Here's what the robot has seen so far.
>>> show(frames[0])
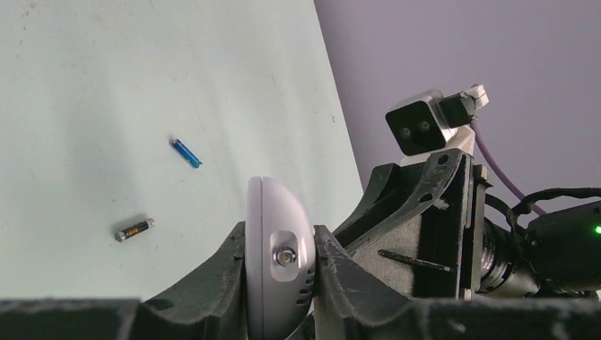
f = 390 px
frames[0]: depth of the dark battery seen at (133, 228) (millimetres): 374
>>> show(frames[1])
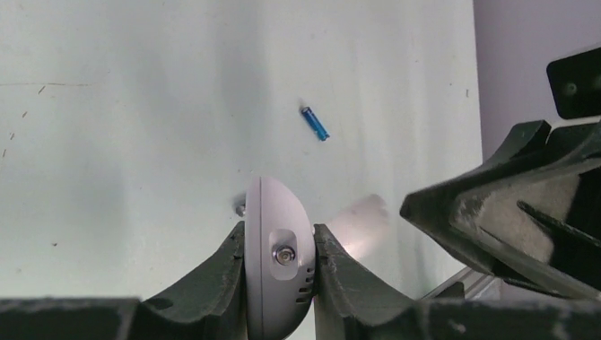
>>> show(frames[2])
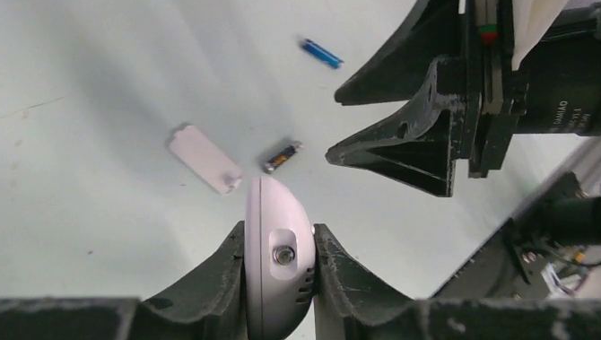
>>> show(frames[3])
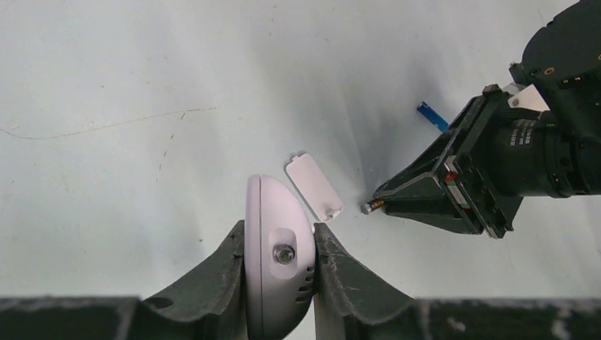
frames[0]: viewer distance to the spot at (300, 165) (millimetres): 676
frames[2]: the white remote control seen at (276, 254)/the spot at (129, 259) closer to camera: white remote control seen at (276, 254)
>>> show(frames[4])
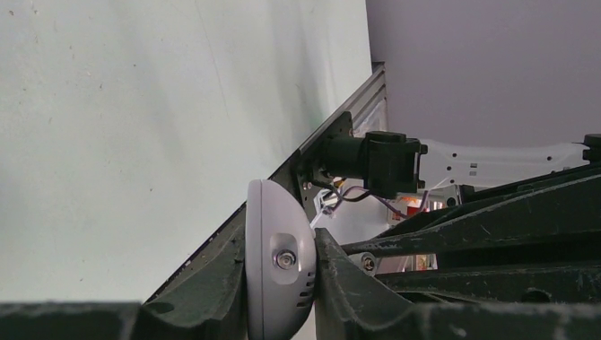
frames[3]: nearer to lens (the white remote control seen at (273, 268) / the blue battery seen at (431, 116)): white remote control
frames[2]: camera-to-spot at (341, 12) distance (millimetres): 409
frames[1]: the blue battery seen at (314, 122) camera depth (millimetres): 416
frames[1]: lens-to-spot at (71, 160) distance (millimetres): 254
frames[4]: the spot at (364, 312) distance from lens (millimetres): 69
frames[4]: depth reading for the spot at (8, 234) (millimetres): 231
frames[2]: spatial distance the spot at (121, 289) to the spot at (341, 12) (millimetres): 333
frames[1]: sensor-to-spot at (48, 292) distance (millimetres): 241
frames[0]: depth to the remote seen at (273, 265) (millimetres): 101
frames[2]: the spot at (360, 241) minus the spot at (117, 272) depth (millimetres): 110
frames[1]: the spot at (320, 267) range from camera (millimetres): 107
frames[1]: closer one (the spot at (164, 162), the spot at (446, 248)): spot at (446, 248)
